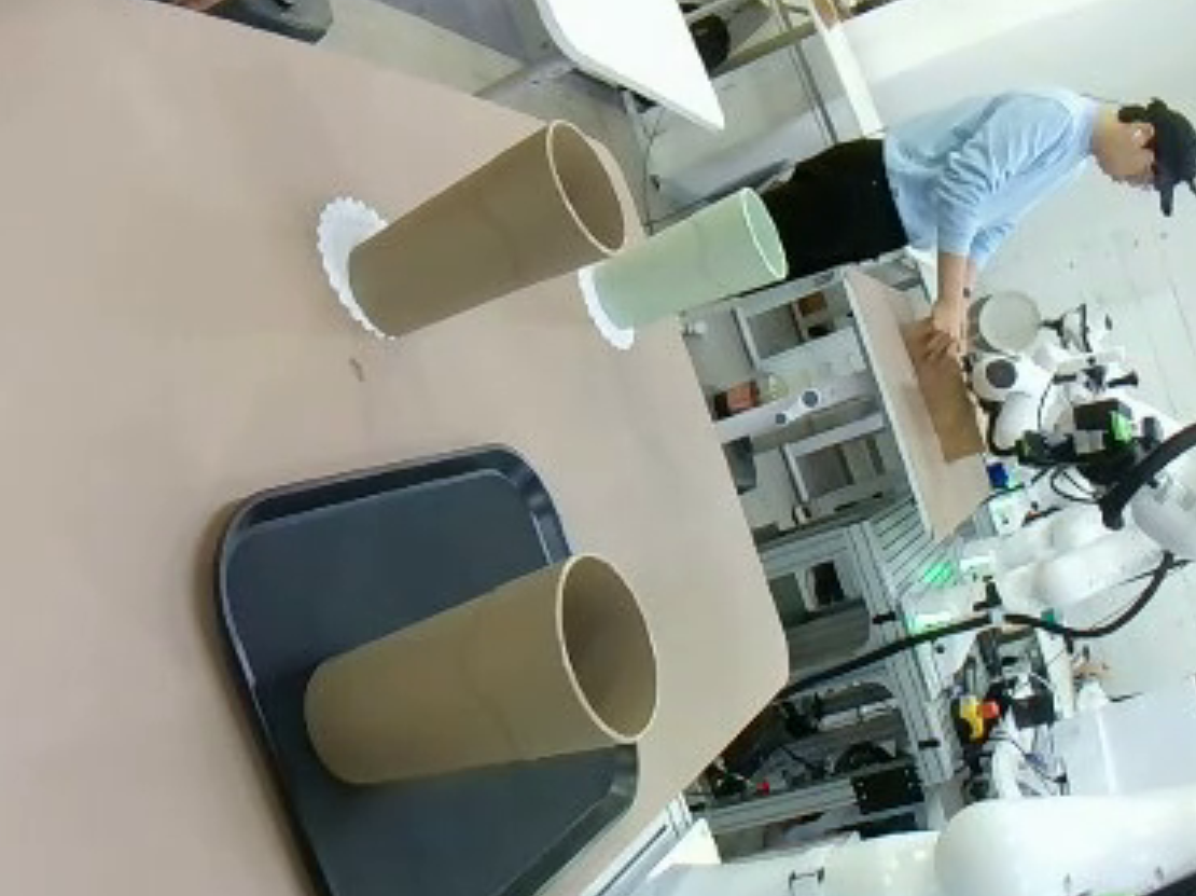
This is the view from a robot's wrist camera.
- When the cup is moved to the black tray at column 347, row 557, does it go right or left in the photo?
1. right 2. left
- 2
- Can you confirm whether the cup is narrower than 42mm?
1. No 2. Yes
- 1
